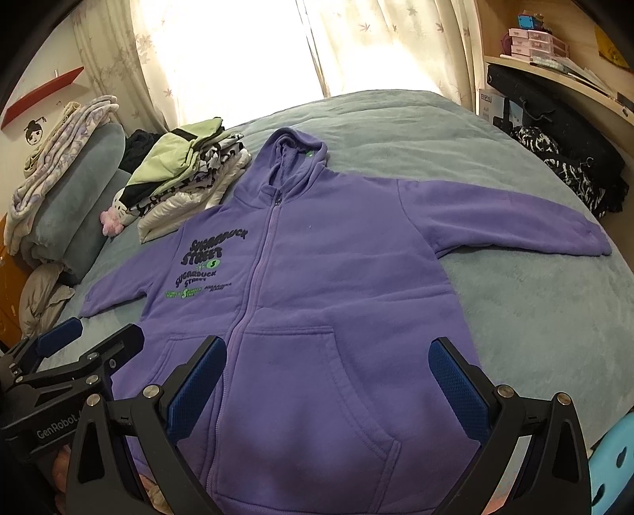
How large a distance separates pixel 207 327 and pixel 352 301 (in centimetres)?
21.5

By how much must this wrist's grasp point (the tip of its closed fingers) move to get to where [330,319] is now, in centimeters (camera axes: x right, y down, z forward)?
(0.8, 2.9, 17.1)

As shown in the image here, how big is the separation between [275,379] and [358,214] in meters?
0.311

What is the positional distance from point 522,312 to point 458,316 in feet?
0.358

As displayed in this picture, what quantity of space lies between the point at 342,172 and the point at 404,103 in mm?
682

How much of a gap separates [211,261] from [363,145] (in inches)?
21.12

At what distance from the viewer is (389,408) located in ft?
0.709

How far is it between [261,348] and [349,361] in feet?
0.360

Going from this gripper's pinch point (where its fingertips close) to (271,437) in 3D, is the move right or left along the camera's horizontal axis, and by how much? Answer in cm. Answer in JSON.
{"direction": "left", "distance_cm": 5.7}

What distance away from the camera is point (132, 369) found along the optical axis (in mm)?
296

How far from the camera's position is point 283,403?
24.2 cm

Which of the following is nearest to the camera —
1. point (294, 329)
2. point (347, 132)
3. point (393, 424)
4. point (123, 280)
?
point (393, 424)

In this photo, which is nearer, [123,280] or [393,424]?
[393,424]

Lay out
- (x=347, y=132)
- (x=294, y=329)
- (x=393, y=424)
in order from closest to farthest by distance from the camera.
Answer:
1. (x=393, y=424)
2. (x=294, y=329)
3. (x=347, y=132)

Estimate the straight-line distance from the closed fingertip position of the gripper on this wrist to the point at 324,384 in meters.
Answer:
0.150

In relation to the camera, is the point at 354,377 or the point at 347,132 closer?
the point at 354,377

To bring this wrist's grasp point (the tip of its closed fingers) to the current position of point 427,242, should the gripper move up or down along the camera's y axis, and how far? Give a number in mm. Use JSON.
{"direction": "up", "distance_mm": 76}

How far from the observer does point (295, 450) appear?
203 millimetres

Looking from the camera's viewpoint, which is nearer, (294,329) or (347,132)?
(294,329)

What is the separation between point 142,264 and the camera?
531 mm

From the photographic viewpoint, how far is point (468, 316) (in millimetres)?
272

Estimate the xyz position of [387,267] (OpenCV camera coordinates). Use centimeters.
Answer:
(9.3, 0.1, 34.3)

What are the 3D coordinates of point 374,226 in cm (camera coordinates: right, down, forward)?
(8.7, -7.0, 40.2)

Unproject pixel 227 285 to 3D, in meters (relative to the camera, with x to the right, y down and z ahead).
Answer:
(-0.161, 0.030, 0.389)

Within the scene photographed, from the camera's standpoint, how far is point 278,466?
0.624ft

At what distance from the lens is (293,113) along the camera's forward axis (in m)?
1.110

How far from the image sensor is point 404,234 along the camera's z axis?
14.88 inches
